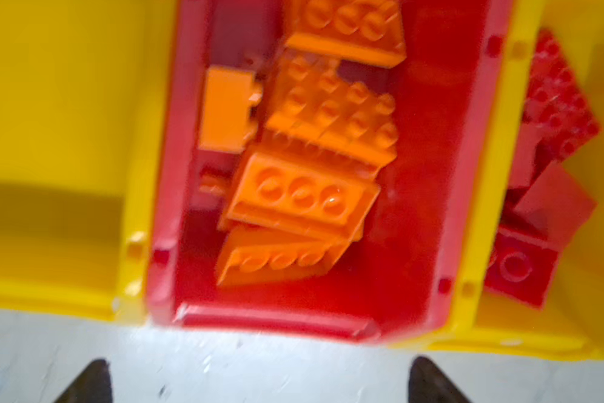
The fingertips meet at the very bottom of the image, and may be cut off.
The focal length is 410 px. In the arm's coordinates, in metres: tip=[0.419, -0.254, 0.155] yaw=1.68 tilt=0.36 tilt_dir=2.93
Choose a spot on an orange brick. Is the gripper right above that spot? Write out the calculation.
Orange brick: pixel (263, 254)
Going straight down, the gripper lands at: (230, 230)
Error right in the image ≈ 0.016 m
Error up in the image ≈ -0.013 m
Image right, in the arm's axes = (cos(yaw), sin(yaw)) = (cos(1.68), sin(1.68)) = (-0.109, 0.994)
Image up, in the arm's axes = (-sin(yaw), cos(yaw)) = (-0.994, -0.109)
Move = error right × image right + error up × image up = 0.016 × (-0.109, 0.994) + (-0.013) × (-0.994, -0.109) = (0.011, 0.017) m
New position = tip + move = (0.419, -0.254) + (0.011, 0.017) = (0.430, -0.237) m
Length of the move = √(0.011² + 0.017²) = 0.02025 m
Lined up (within 0.02 m)? 0.02025 ≥ 0.02, so no
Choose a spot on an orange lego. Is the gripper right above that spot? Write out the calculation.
Orange lego: pixel (339, 22)
Going straight down, the gripper lands at: (230, 230)
Error right in the image ≈ 0.053 m
Error up in the image ≈ 0.091 m
Image right, in the arm's axes = (cos(yaw), sin(yaw)) = (cos(1.68), sin(1.68)) = (-0.109, 0.994)
Image up, in the arm's axes = (-sin(yaw), cos(yaw)) = (-0.994, -0.109)
Move = error right × image right + error up × image up = 0.053 × (-0.109, 0.994) + 0.091 × (-0.994, -0.109) = (-0.096, 0.043) m
New position = tip + move = (0.419, -0.254) + (-0.096, 0.043) = (0.323, -0.211) m
Length of the move = √((-0.096)² + 0.043²) = 0.105 m
Lined up (within 0.02 m)? 0.105 ≥ 0.02, so no
